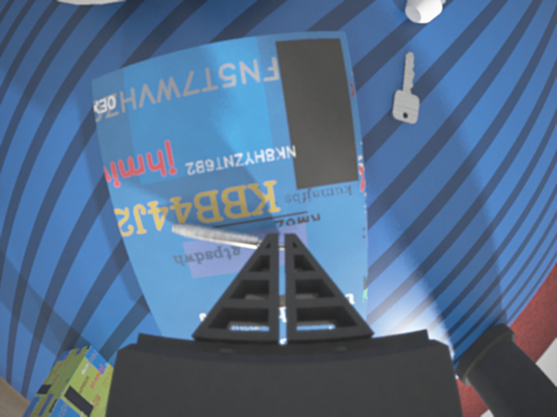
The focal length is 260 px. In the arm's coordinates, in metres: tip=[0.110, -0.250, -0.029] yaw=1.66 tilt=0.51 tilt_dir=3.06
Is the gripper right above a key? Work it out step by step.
Key: pixel (405, 95)
Going straight down, the gripper lands at: (280, 237)
Gap right in the picture ≈ 0.078 m
Gap up in the picture ≈ 0.075 m
Picture right, in the arm's axes = (cos(yaw), sin(yaw)) = (cos(1.66), sin(1.66)) = (-0.089, 0.996)
Picture up, in the arm's axes = (-sin(yaw), cos(yaw)) = (-0.996, -0.089)
Move = gap right × picture right + gap up × picture up = 0.078 × (-0.089, 0.996) + 0.075 × (-0.996, -0.089) = (-0.082, 0.071) m
Target = tip + move = (0.110, -0.250) + (-0.082, 0.071) = (0.028, -0.179) m
Length of the move = √((-0.082)² + 0.071²) = 0.108 m
Lined up (within 0.02 m)? 0.108 ≥ 0.02, so no
